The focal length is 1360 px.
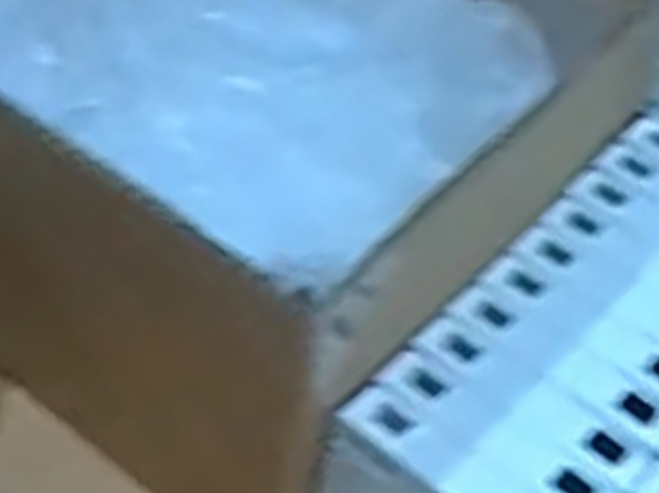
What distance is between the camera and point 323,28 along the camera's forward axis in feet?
1.982

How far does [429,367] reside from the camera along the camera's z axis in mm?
472

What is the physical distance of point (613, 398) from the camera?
0.476 metres

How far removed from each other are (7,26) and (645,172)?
0.270 metres

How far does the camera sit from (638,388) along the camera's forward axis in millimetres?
480

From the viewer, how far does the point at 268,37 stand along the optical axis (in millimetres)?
601

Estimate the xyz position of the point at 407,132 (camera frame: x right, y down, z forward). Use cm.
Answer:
(3.2, -4.8, 57.4)

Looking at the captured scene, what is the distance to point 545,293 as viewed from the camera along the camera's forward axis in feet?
1.662

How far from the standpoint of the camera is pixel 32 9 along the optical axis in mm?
575

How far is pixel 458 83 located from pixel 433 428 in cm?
17.6

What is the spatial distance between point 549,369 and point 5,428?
0.208 m

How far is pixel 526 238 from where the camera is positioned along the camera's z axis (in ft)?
1.714

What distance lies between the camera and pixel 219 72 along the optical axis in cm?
57.4

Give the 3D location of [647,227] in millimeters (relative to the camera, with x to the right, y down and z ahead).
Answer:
(122, -8, 538)

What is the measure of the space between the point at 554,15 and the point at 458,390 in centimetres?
26.4

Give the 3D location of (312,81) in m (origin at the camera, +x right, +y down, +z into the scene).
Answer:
(-0.008, -0.071, 0.577)
